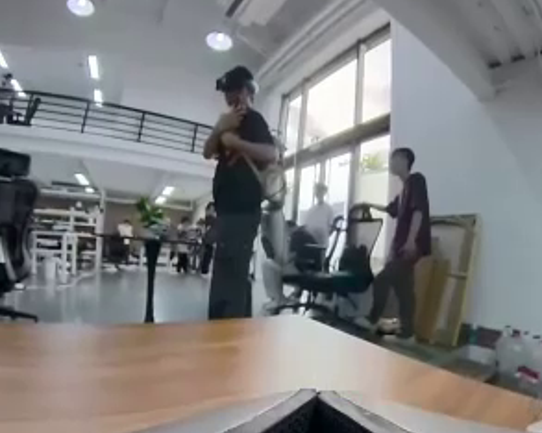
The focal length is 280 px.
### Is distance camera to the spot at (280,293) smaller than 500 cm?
Yes

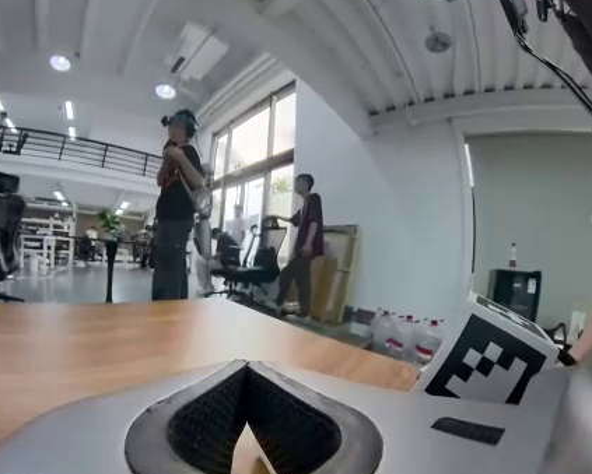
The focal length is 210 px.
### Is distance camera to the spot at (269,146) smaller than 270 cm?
No

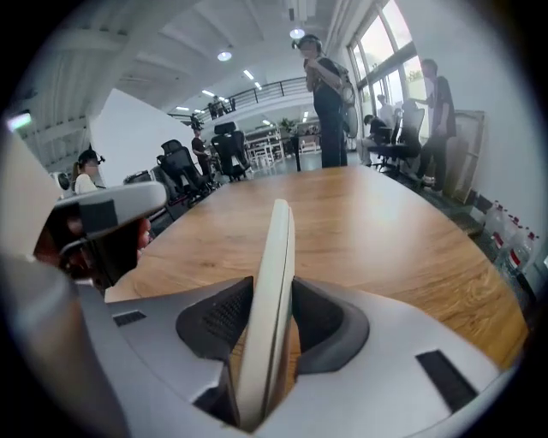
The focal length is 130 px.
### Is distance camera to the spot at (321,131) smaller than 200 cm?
Yes

